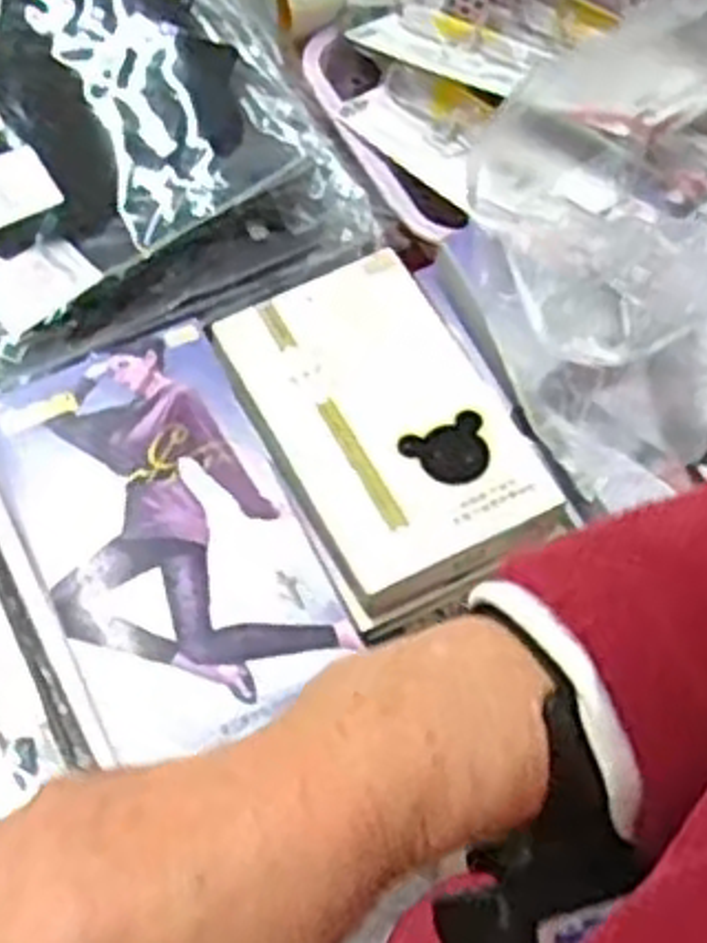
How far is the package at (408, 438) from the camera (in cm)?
77.7
